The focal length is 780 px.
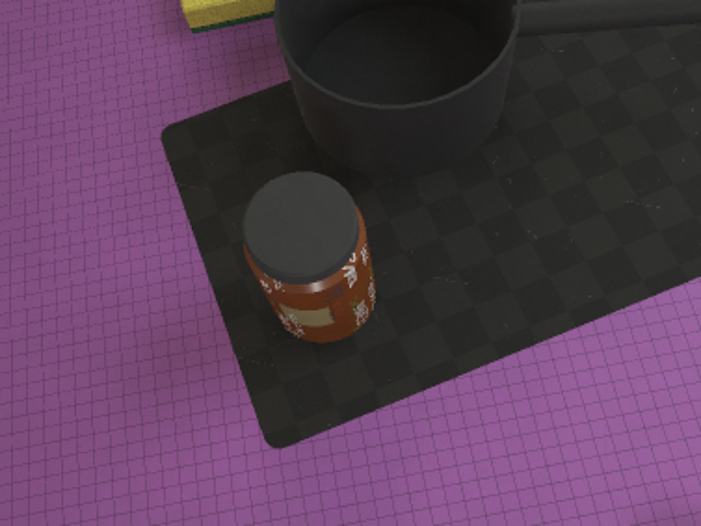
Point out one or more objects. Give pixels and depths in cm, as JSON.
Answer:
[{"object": "pot", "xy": [437, 34], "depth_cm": 63.6}, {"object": "jar", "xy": [311, 255], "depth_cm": 43.9}]

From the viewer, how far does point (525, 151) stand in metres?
0.591

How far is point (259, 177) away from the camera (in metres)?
0.604

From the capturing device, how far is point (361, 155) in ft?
1.872

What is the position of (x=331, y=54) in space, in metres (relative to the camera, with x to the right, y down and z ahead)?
(-0.015, -0.170, 0.638)

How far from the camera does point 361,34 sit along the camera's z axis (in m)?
0.644

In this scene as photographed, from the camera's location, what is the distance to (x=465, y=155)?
0.590 metres

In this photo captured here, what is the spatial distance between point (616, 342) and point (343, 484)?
209 millimetres

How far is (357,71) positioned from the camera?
0.629 meters

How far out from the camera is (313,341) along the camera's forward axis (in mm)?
538

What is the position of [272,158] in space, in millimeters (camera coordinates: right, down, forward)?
(-61, -81, 609)

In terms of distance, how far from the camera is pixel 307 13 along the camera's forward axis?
0.606 m
